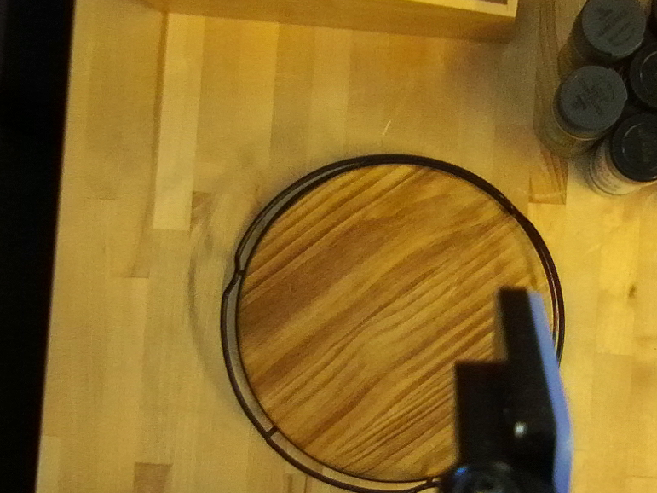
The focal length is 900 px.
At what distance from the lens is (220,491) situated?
0.681 metres

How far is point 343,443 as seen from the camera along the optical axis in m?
0.647

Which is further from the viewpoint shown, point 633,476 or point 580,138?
point 633,476

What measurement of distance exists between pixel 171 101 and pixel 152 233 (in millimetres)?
101

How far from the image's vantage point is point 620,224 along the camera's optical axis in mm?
650

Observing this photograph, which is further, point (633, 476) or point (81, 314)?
point (81, 314)

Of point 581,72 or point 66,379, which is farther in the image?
point 66,379

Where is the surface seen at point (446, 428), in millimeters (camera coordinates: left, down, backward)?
(-85, 131, -636)

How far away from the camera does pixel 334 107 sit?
2.236ft

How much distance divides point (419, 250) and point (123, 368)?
24.2 cm

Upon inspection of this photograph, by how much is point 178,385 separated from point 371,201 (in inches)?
7.97

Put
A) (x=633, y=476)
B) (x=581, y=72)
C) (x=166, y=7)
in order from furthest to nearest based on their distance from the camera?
(x=166, y=7) > (x=633, y=476) > (x=581, y=72)

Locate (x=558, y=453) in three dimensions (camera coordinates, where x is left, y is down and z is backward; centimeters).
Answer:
(-2.9, 2.6, -10.9)

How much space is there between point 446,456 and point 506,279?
0.135 m

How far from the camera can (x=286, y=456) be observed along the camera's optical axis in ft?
2.142

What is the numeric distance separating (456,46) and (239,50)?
16.5 cm

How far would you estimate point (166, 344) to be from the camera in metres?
0.691

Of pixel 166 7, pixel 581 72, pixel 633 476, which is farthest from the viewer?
pixel 166 7

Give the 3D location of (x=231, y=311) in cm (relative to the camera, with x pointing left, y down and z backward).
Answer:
(6.9, 4.8, -66.6)

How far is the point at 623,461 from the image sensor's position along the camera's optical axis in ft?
2.115

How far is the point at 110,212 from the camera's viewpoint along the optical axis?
2.296 feet

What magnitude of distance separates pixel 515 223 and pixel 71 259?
0.336 m

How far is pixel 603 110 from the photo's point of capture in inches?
21.46
